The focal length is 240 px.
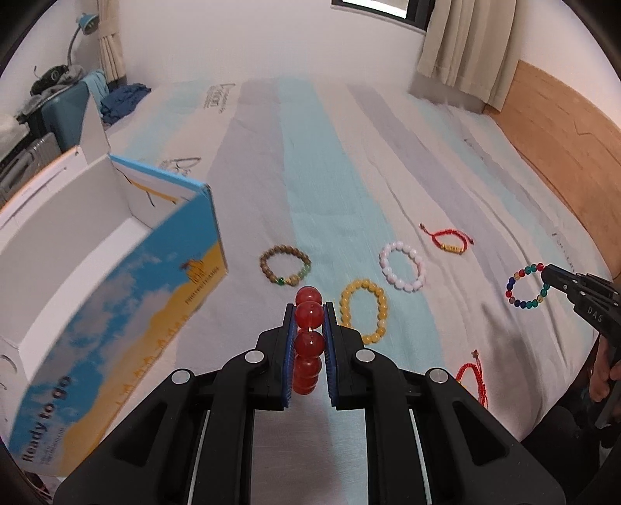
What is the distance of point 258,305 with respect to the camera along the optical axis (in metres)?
0.249

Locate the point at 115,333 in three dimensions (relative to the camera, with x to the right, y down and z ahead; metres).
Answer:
(-0.147, 0.060, 0.130)

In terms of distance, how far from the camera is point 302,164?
456 millimetres

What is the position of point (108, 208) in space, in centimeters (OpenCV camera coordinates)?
(-30.8, -7.1, 26.5)

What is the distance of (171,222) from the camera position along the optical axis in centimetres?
15.6

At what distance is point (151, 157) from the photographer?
447mm

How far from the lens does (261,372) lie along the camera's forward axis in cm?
7.2

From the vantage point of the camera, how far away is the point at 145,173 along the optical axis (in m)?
0.204

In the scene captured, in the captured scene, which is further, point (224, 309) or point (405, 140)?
point (405, 140)

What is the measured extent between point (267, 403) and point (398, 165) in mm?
565

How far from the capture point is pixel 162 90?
71.1 centimetres

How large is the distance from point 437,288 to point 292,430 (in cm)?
24.6

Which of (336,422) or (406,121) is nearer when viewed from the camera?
(336,422)

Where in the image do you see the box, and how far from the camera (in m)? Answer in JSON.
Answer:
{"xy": [116, 295], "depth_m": 0.125}

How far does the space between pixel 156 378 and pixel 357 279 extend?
0.249 meters

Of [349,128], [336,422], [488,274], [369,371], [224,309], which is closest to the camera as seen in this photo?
[369,371]

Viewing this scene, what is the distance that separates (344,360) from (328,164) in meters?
0.452

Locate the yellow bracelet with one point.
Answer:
[363, 316]

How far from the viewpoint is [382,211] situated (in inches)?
15.04

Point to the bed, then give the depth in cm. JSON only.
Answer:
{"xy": [330, 175], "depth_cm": 43.8}

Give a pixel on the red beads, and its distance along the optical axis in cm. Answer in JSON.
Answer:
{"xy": [308, 342], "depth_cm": 10.3}
